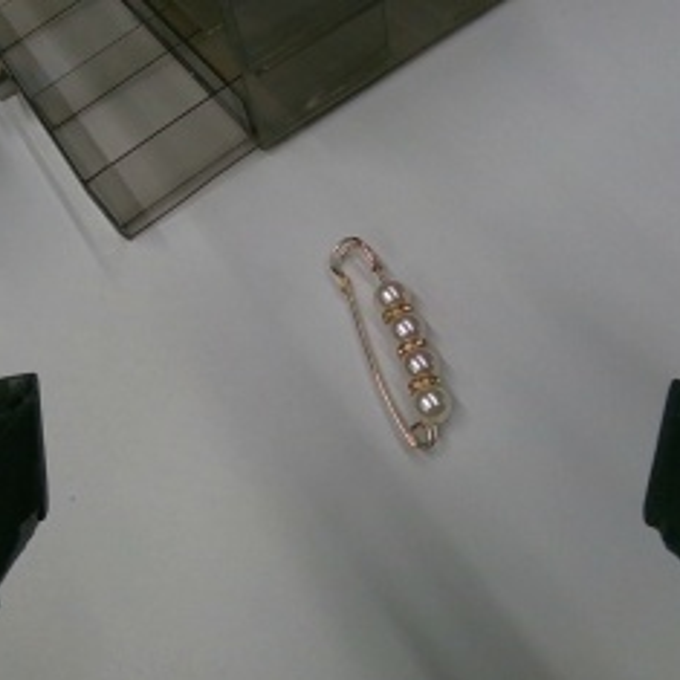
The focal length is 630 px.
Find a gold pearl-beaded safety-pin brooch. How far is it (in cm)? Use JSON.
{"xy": [432, 397], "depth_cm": 18.1}
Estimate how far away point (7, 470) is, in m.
0.075
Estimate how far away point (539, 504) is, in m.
0.167
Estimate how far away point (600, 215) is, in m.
0.202
